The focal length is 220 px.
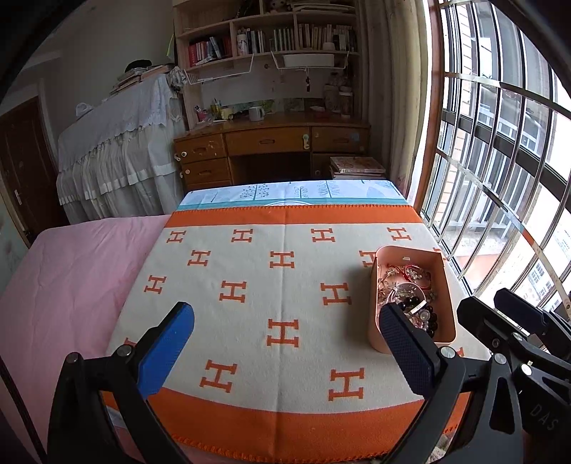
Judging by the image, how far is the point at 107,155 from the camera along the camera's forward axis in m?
1.118

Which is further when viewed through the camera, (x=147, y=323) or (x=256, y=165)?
(x=256, y=165)

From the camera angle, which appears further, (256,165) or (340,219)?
(256,165)

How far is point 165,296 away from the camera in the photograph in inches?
14.33

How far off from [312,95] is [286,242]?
1.460 metres

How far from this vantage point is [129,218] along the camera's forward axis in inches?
33.03

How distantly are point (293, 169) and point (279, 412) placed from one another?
1349 mm

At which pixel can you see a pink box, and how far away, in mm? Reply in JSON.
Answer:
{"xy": [443, 282], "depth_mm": 291}

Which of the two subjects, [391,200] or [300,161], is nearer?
[391,200]

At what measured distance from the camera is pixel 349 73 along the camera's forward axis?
1.146 m

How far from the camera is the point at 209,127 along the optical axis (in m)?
1.226

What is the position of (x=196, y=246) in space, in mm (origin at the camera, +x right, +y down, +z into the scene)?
(-197, 9, 464)

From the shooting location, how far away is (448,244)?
31.77 inches

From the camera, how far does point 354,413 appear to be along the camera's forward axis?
0.202 metres

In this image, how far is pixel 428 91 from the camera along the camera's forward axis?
1.644 ft

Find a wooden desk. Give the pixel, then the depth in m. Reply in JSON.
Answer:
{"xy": [271, 143], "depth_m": 1.164}

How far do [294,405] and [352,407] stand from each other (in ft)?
0.240

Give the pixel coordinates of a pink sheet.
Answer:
(71, 271)

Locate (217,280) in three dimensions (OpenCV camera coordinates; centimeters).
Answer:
(-12.2, 6.9, 38.7)

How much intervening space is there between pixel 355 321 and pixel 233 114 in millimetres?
1590
